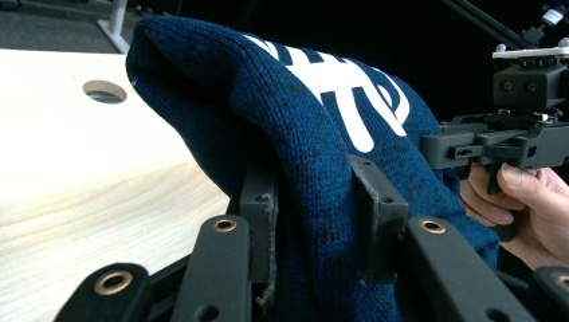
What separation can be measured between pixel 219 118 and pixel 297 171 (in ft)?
0.128

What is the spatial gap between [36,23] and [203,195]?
5.687 feet

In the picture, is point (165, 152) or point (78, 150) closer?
point (78, 150)

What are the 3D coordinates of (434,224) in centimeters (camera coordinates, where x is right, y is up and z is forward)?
(3.7, -1.6, 7.1)

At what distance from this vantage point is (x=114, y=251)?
25.0 centimetres

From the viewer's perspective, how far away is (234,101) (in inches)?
3.54

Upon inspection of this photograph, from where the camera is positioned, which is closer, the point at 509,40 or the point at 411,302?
the point at 411,302

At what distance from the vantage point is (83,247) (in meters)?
0.240

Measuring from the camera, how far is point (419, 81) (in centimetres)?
113.0

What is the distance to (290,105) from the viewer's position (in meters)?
0.085

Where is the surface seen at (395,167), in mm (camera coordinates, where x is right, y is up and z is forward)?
(59, -3, 154)

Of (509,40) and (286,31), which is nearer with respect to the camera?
(509,40)

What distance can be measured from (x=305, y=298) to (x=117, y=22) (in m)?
1.946

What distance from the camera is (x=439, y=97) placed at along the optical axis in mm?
1096

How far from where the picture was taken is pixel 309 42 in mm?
1390

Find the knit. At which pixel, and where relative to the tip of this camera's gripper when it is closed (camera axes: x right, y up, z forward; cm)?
[295, 134], offset (-0.6, 1.5, -3.0)

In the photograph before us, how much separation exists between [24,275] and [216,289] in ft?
0.800

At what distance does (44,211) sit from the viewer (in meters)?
0.245
